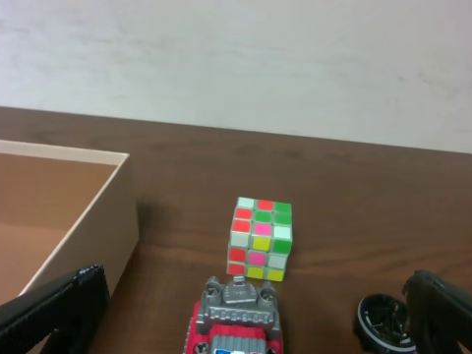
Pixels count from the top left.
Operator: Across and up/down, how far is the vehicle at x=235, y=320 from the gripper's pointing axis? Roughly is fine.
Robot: 0.01 m to the left; 0.10 m down
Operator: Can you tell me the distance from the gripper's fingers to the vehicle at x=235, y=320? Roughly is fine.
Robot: Roughly 0.12 m
